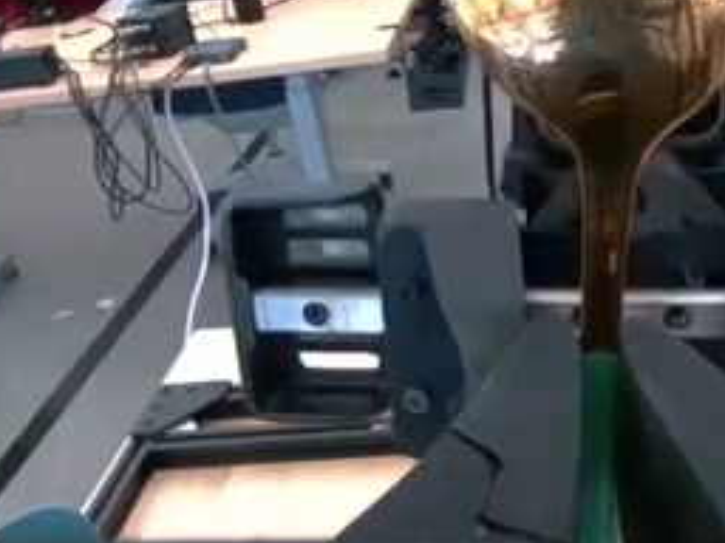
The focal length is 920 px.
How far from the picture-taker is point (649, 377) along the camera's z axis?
0.085 m

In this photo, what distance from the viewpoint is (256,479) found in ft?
2.242

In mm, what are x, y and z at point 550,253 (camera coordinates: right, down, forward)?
(42, -4, 199)

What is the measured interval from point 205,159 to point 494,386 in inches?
129.39

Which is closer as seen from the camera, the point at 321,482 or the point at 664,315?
the point at 664,315

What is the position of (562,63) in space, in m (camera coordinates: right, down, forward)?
(0.022, -0.023, 0.097)

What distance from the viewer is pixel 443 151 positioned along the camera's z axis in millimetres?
3300

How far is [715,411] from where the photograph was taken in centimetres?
7.6

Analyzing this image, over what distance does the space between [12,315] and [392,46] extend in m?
1.599

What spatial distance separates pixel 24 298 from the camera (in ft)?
10.061

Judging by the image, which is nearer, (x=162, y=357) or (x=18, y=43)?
(x=18, y=43)

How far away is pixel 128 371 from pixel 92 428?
21.4 cm

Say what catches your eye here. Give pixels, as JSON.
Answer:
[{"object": "green handle", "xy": [598, 453]}]

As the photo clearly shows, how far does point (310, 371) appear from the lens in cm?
22.7

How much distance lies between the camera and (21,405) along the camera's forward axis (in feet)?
8.337

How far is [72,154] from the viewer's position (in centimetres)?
411.8

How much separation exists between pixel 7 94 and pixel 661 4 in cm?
219.4

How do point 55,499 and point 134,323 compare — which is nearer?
point 55,499
